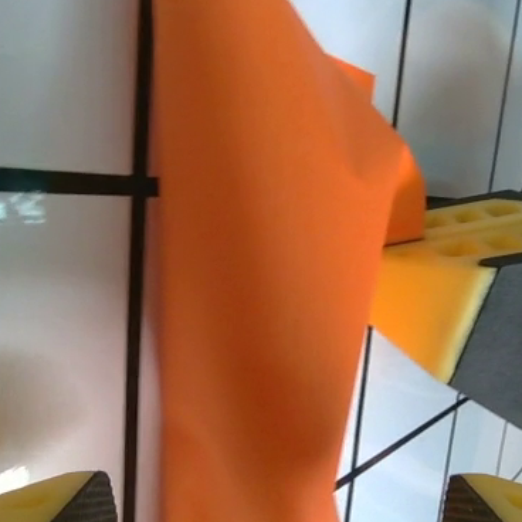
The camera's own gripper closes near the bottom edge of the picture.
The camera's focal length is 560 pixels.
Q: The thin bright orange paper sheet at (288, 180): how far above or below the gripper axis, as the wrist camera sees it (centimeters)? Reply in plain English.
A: In the wrist camera image, the vertical offset of the thin bright orange paper sheet at (288, 180) from the gripper's pointing line is 4.4 cm up.
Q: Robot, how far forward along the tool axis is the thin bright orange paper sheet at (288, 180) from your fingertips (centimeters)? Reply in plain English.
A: Along the gripper's pointing direction, the thin bright orange paper sheet at (288, 180) lies ahead of the fingertips by 3.6 cm.
